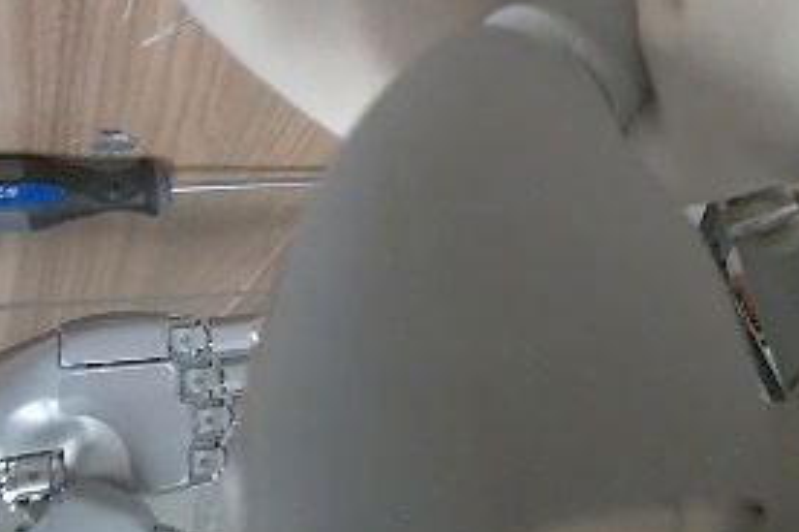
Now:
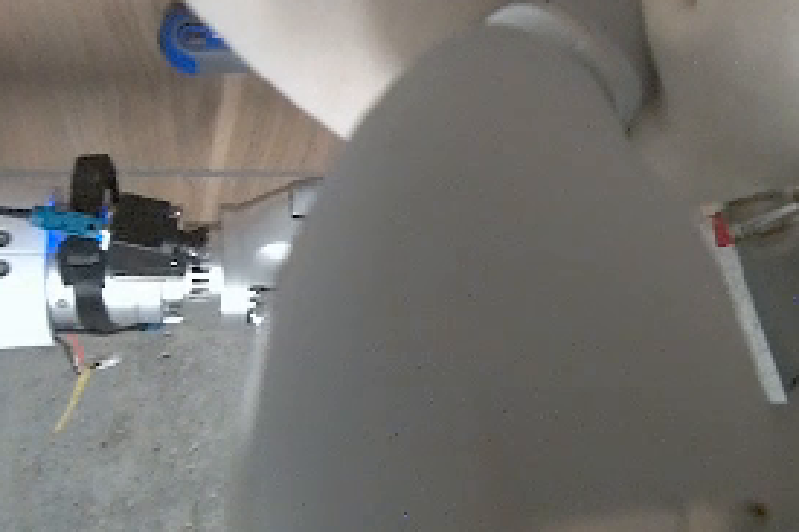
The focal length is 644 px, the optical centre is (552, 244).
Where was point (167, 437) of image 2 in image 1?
out of view
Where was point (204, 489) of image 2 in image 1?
out of view
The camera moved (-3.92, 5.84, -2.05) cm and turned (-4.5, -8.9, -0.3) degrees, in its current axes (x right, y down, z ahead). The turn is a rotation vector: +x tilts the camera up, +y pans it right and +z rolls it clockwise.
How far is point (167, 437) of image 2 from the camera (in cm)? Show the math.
Match in image 1: out of view, so can't triangulate
Depth by eye ≈ 69.3 cm
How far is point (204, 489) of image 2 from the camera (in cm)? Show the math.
Match in image 1: out of view, so can't triangulate
Depth by eye ≈ 69.7 cm
